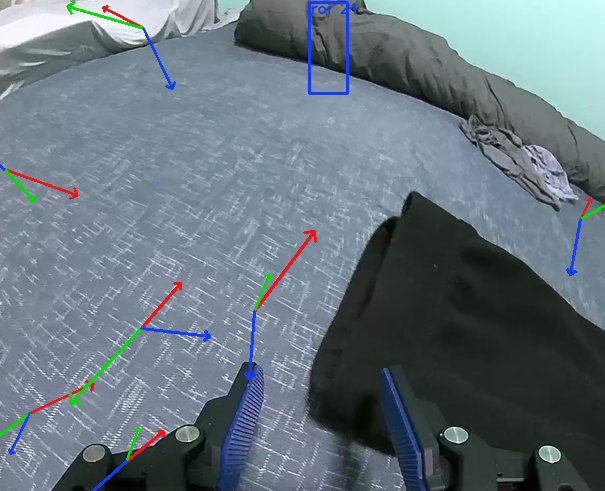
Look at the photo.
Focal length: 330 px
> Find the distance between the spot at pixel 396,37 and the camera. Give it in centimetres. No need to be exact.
63cm
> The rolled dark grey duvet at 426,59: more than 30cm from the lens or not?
Yes
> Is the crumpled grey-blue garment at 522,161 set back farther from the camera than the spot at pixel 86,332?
Yes
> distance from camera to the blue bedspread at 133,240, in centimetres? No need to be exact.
21cm
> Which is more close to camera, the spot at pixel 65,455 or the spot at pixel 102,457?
The spot at pixel 102,457
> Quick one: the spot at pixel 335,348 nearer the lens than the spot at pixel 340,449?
No
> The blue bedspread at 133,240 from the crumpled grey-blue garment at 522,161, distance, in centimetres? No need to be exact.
75cm
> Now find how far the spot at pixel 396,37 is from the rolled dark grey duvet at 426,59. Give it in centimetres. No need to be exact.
9cm
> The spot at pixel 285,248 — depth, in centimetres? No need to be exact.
24cm
